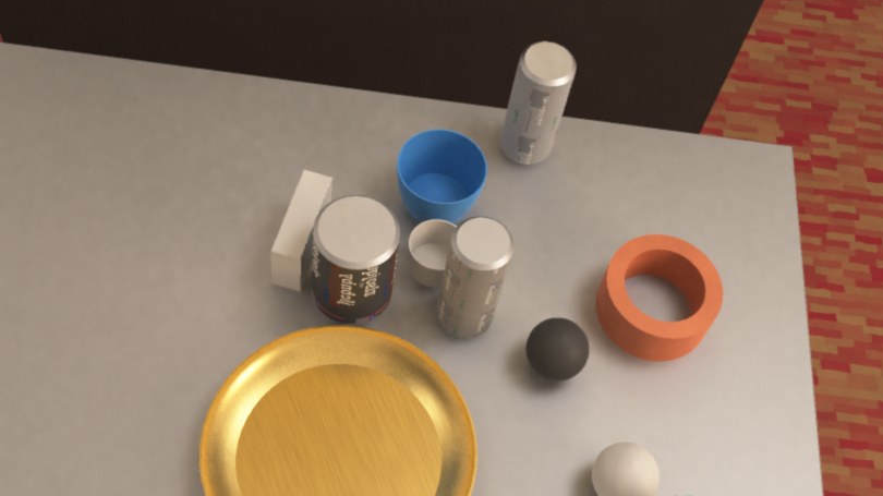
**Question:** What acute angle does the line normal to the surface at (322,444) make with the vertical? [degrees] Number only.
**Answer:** 0

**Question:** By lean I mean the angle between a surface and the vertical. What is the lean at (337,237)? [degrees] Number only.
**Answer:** 90

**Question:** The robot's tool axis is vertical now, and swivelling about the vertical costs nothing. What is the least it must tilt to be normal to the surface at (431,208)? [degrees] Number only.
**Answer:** 85

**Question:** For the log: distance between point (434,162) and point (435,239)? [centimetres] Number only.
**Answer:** 8.5

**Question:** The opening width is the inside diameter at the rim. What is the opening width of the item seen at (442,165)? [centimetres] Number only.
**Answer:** 8.2

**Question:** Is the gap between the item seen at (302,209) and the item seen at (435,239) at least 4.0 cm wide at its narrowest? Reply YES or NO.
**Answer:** YES.

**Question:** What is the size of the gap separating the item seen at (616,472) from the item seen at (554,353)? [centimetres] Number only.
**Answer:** 7.1

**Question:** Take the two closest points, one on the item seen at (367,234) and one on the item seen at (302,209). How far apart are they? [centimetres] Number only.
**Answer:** 0.7

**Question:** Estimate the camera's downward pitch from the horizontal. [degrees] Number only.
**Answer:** 59

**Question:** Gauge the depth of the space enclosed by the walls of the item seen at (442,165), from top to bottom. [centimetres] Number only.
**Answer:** 5.7

